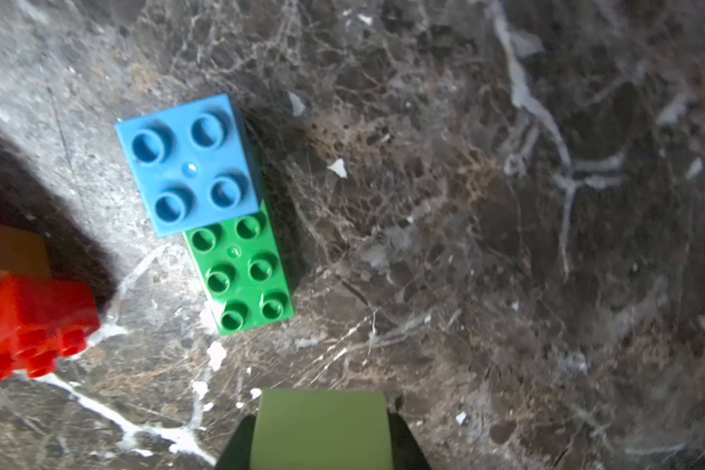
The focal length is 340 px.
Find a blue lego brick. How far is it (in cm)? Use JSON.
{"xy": [185, 146], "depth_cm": 9.6}
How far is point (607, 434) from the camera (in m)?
0.21
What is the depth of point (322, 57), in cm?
12.7
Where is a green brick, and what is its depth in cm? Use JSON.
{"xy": [233, 248], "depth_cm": 12.7}
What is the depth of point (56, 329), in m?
0.12
